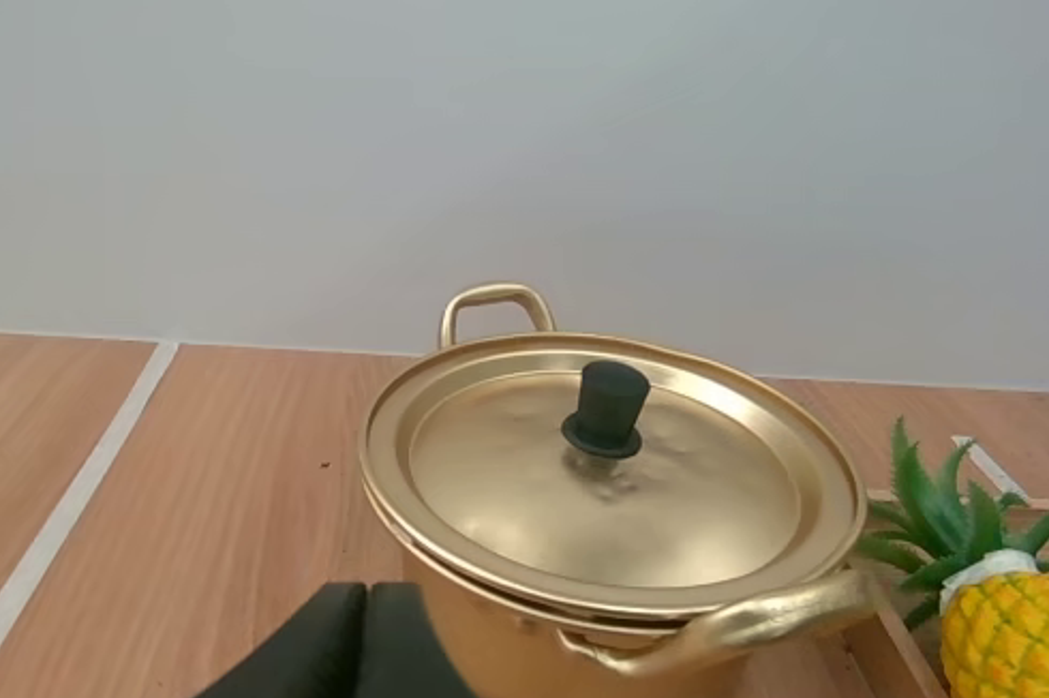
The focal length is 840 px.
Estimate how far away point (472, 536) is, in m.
0.247
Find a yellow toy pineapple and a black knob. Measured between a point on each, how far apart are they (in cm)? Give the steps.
Yellow toy pineapple: pixel (1032, 658), depth ≈ 23.6 cm
Black knob: pixel (606, 410), depth ≈ 27.2 cm
Gap across the image ≈ 13.6 cm
Depth gap = 27.2 - 23.6 = 3.6 cm
Distance = sqrt(gap across the image^2 + depth gap^2) = sqrt(13.6^2 + 3.6^2) = 14.1 cm
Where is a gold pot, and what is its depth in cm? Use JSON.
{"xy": [619, 636], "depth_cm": 22.0}
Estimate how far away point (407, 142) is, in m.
0.431
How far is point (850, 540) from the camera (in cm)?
24.7
